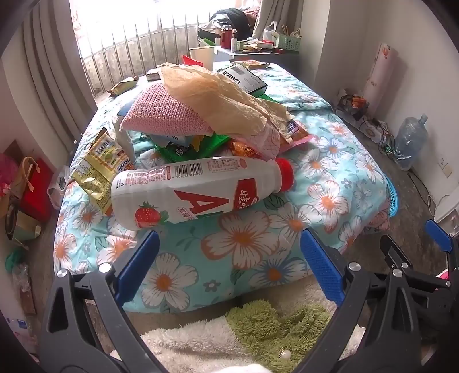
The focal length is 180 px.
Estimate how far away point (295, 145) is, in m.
0.257
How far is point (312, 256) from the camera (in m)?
0.091
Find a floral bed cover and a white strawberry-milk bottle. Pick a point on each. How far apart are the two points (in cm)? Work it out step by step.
Floral bed cover: pixel (258, 238), depth ≈ 17.9 cm
White strawberry-milk bottle: pixel (195, 192), depth ≈ 16.0 cm
Difference in the image plane ≈ 8.0 cm
Depth difference = 17.9 - 16.0 = 1.9 cm
Distance = √(difference in the image plane² + depth difference²) = √(8.0² + 1.9²) = 8.2 cm
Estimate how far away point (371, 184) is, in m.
0.223
